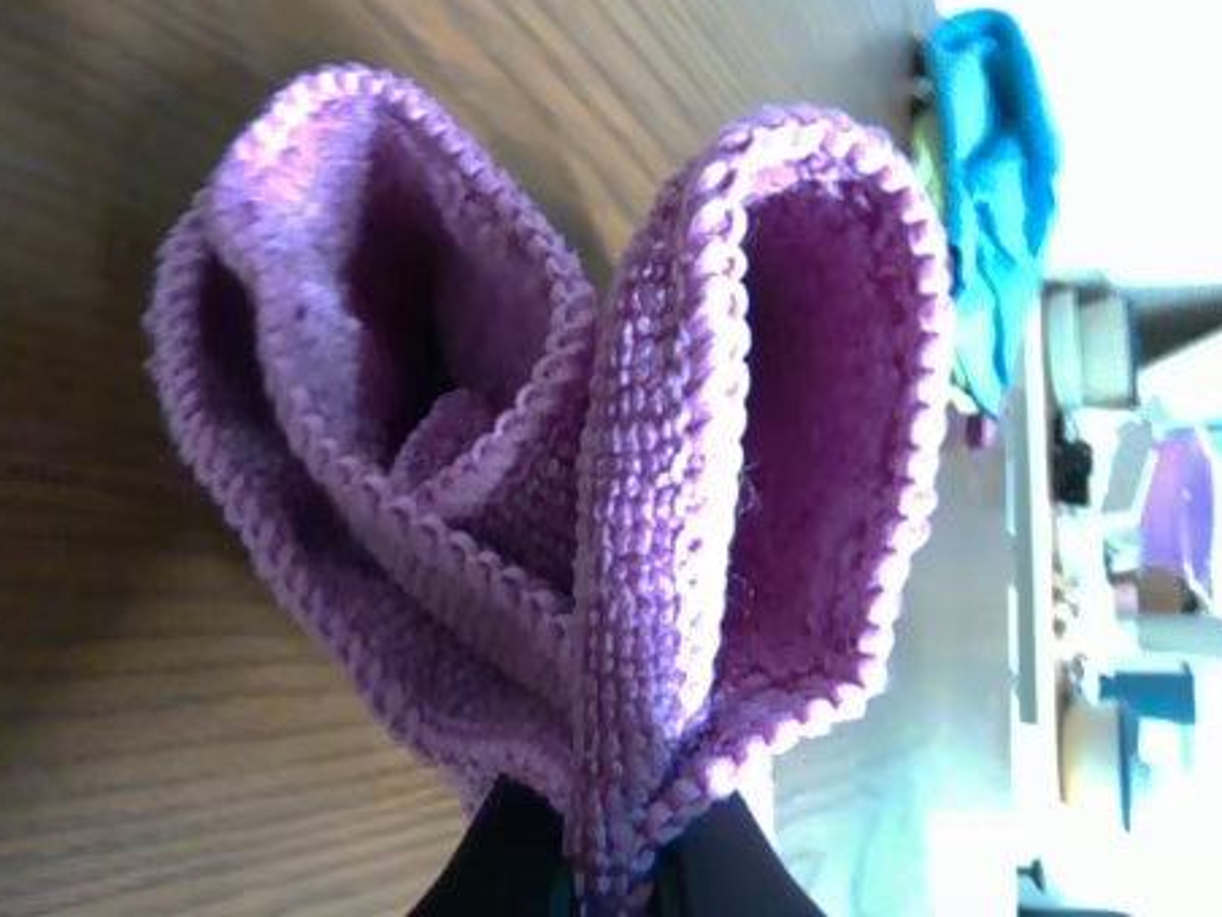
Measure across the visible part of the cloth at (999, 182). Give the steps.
True size ≈ 22.9 cm
Opposite edges: (982, 11), (1018, 355)
Apparent size = sqrt((1018 - 982)^2 + (355 - 11)^2) = 346 px
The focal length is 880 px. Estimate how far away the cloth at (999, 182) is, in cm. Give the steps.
Depth = focal length * true size / apparent size = 880 * 22.9 / 346 = 58.2 cm
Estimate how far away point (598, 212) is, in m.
0.21
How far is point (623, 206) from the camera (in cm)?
22.4
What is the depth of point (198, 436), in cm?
9.8
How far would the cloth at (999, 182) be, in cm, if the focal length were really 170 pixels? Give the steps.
Depth = focal length * true size / apparent size = 170 * 22.9 / 346 = 11.3 cm
